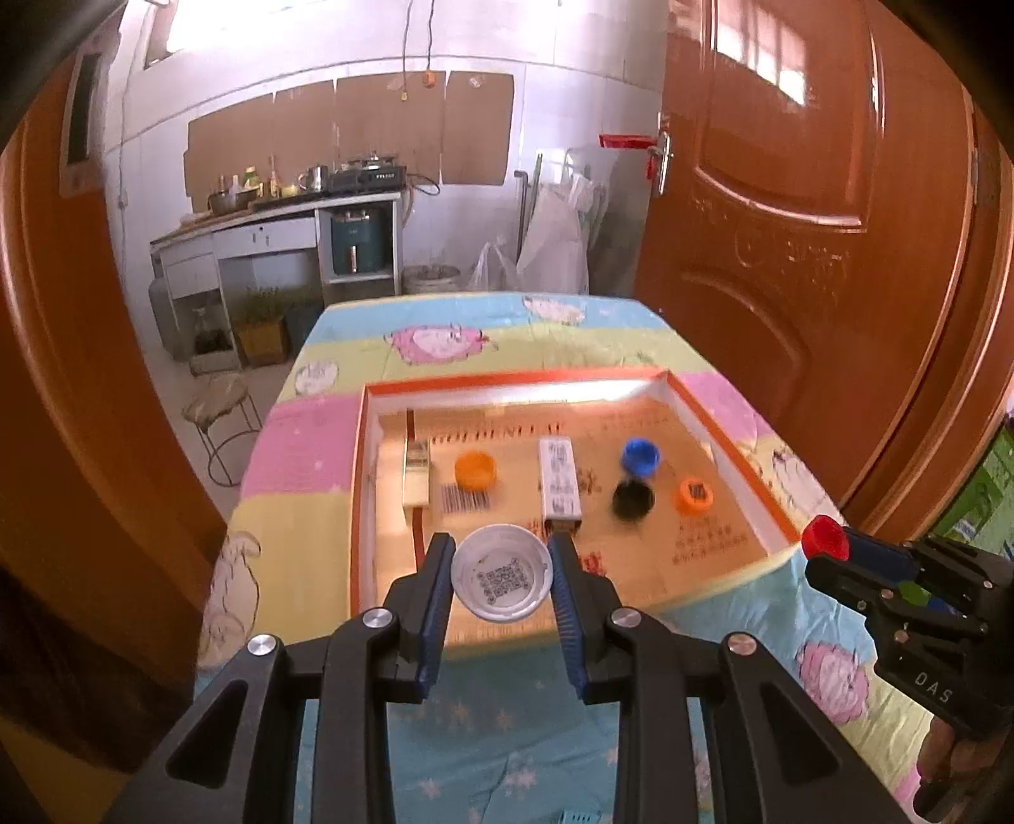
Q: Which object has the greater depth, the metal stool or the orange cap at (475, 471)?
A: My answer is the metal stool.
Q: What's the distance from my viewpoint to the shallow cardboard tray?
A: The camera is 28.7 cm from the shallow cardboard tray.
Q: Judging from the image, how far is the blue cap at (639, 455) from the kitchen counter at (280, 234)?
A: About 161.3 cm.
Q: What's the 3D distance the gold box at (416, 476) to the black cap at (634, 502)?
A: Around 15.1 cm, point to point.
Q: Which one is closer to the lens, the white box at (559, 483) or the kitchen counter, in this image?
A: The white box sits closer.
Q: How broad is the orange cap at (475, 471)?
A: 3.0 cm, roughly.
